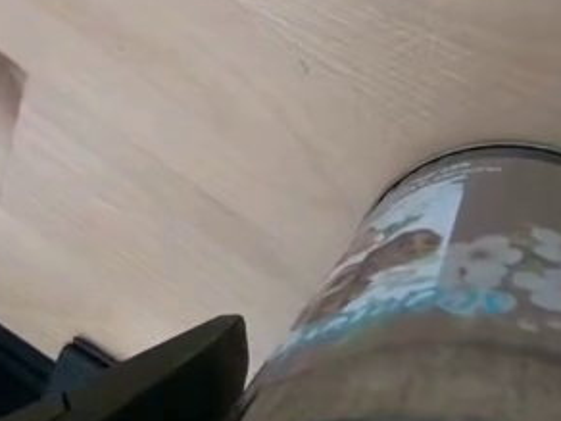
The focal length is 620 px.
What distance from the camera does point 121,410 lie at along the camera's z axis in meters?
0.075

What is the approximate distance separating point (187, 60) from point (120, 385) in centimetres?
9.1

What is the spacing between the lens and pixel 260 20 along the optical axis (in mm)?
141

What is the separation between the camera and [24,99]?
7.16 inches

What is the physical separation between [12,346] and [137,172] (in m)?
0.093

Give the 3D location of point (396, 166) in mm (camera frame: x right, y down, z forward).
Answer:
(26, -10, 139)

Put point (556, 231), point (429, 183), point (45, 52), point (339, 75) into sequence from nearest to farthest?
point (556, 231) < point (429, 183) < point (339, 75) < point (45, 52)

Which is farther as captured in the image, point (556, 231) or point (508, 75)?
point (508, 75)

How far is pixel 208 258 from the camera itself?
17.5 cm

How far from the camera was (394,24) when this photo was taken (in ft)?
0.415

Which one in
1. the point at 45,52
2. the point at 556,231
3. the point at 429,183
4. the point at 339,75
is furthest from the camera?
the point at 45,52

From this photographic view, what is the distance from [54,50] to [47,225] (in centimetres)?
5.3

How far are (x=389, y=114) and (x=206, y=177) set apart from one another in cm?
5.3

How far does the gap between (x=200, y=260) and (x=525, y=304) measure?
117 mm

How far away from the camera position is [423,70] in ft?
0.418

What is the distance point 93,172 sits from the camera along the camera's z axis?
0.594 feet

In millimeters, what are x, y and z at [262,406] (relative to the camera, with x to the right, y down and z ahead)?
(-2, 22, 70)

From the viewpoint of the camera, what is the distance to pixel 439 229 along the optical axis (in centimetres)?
9.2

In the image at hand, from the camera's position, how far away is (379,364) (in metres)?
0.066

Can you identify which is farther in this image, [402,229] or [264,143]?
[264,143]

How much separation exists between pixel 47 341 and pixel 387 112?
0.145 m

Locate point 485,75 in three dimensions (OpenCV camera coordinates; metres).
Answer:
(0.042, -0.028, 0.122)

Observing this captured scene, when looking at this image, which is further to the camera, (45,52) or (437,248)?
(45,52)
